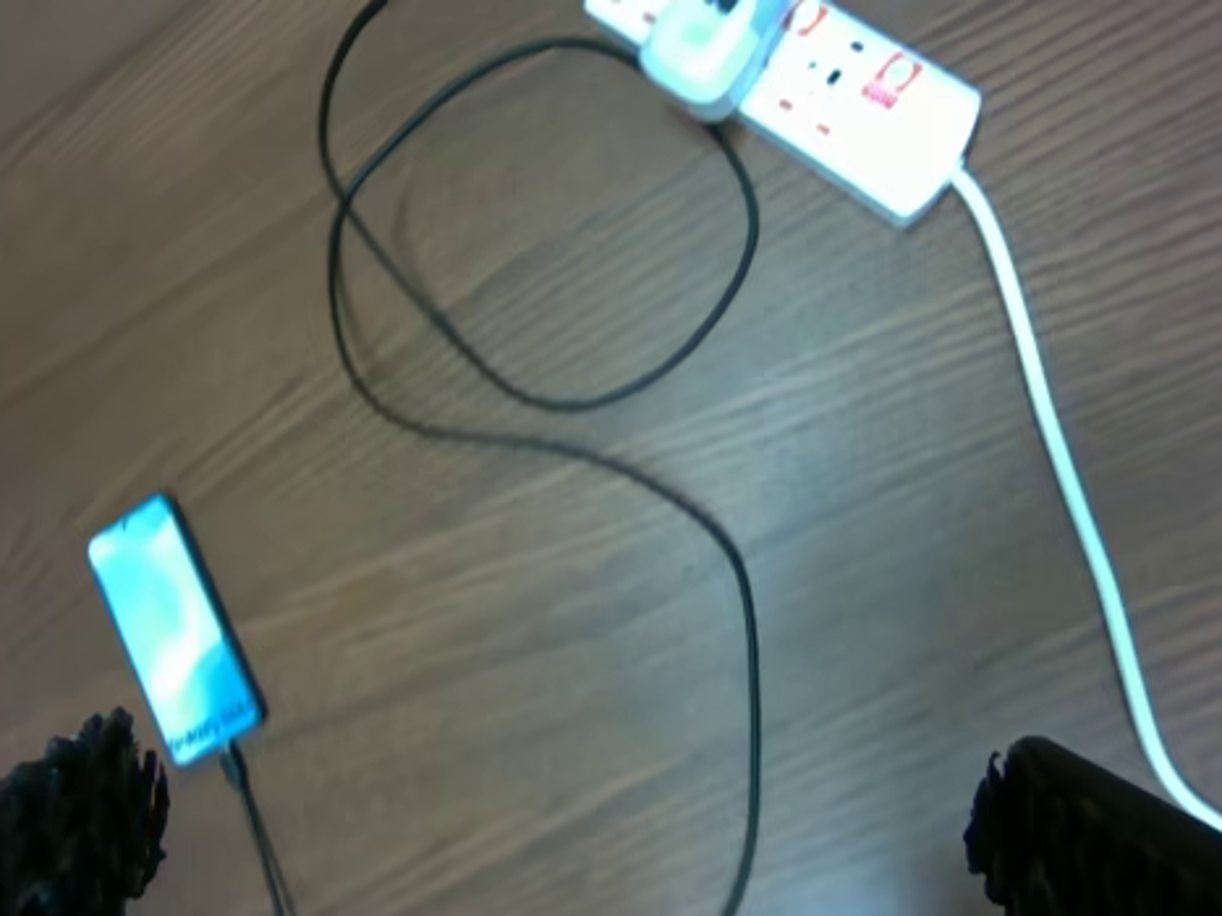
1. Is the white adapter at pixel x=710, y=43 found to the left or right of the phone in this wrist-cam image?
Right
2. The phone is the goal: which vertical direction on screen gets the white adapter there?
Down
